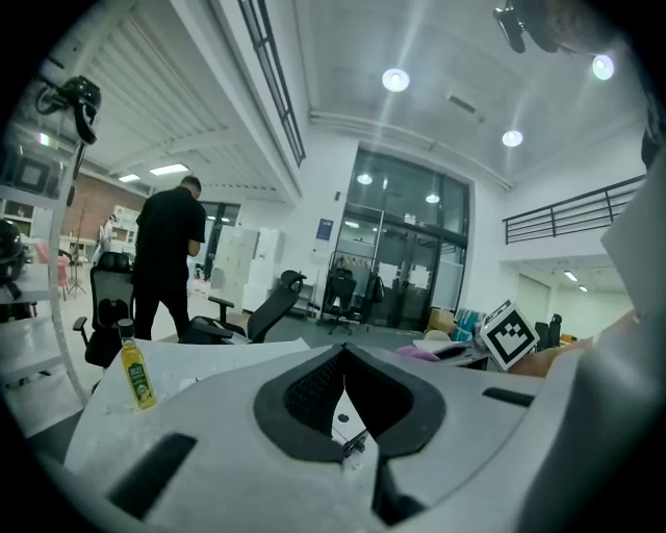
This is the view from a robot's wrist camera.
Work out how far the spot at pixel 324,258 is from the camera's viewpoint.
Approximately 3.30 m
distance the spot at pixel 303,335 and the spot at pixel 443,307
Approximately 3.54 m
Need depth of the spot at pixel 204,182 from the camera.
Approximately 3.04 m
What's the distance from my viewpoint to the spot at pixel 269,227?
Approximately 3.29 m
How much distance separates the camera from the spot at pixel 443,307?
Approximately 3.63 m
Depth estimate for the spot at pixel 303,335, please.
Approximately 2.36 m
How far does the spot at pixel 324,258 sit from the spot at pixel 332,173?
Approximately 2.04 m
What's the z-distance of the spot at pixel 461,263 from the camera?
Approximately 3.70 m
